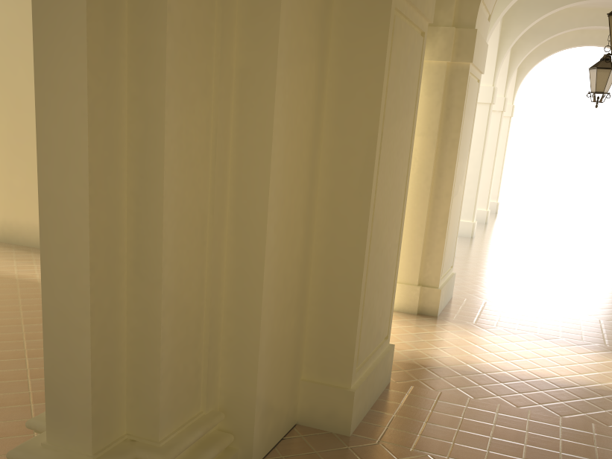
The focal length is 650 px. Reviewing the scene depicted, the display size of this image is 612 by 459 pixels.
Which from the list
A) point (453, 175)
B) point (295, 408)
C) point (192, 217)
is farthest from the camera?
point (453, 175)

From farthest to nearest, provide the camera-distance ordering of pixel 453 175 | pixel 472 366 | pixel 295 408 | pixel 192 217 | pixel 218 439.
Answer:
1. pixel 453 175
2. pixel 472 366
3. pixel 295 408
4. pixel 218 439
5. pixel 192 217

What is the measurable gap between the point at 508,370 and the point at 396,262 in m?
2.20

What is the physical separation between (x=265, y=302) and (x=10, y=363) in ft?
11.3

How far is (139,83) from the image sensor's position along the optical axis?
386 centimetres

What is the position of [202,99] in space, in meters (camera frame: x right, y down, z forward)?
(-0.64, -0.80, 4.20)

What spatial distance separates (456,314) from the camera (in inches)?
391

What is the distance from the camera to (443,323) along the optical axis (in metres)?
9.38

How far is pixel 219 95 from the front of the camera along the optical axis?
14.2ft

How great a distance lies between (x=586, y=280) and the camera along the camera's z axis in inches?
530

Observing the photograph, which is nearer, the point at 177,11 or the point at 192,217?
the point at 177,11

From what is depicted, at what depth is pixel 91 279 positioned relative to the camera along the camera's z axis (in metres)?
3.74

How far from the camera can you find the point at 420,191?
31.3 feet

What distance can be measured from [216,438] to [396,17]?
345cm

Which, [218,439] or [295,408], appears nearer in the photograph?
[218,439]

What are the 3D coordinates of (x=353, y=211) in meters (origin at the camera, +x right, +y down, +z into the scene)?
(0.38, -0.14, 5.33)

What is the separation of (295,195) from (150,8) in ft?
5.57

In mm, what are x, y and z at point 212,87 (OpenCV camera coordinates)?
(-595, -888, 4295)

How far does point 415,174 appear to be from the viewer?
9.54 meters

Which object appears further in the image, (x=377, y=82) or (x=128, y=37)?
(x=377, y=82)

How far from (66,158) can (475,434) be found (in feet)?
13.7

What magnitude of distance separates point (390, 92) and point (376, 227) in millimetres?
1086

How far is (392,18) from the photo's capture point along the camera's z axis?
5.13 m
